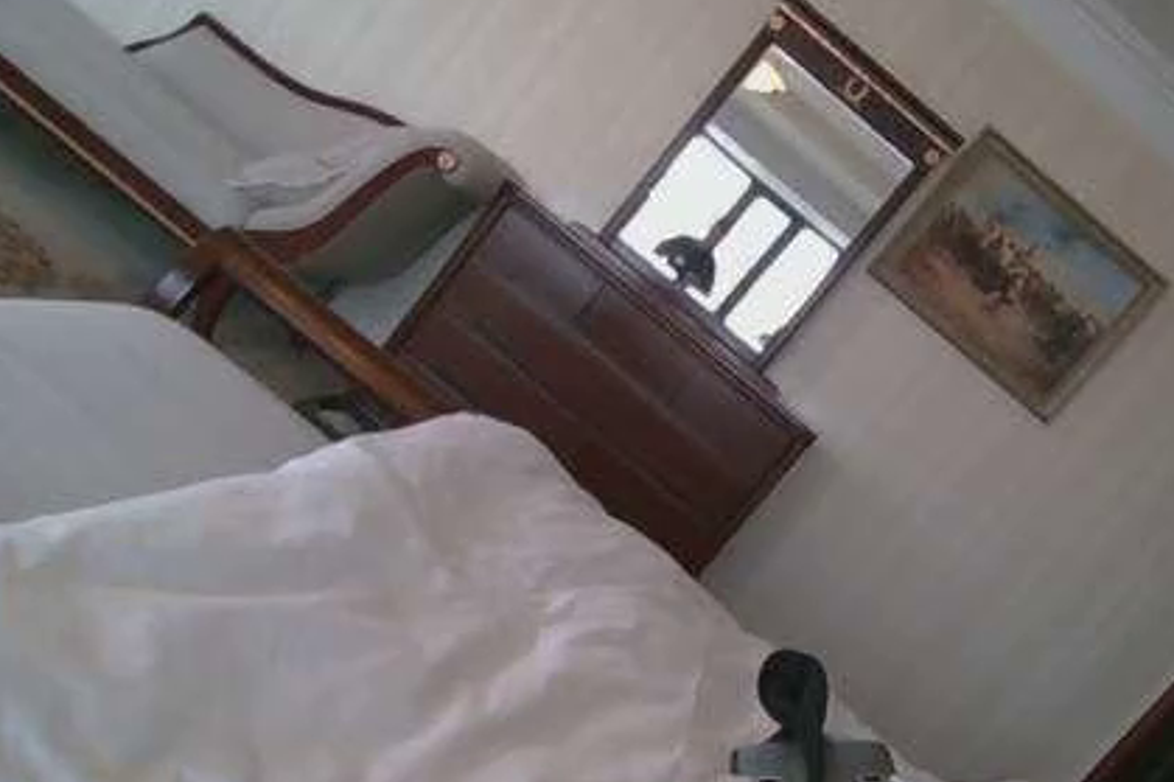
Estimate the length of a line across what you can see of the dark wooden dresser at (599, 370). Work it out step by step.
True size ~ 112.5 cm
Edges: (449, 261), (767, 491)
Size in pixels = sqrt((767 - 449)**2 + (491 - 261)**2) = 392 px
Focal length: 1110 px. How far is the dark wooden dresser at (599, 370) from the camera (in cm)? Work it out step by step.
Distance from the camera = focal length * true size / size in pixels = 1110 * 112.5 / 392 = 318.6 cm
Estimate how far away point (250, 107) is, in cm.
332.6
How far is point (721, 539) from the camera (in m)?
3.262
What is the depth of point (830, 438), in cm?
370.6
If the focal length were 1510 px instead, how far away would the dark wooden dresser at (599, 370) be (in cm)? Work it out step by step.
Distance from the camera = focal length * true size / size in pixels = 1510 * 112.5 / 392 = 433.4 cm
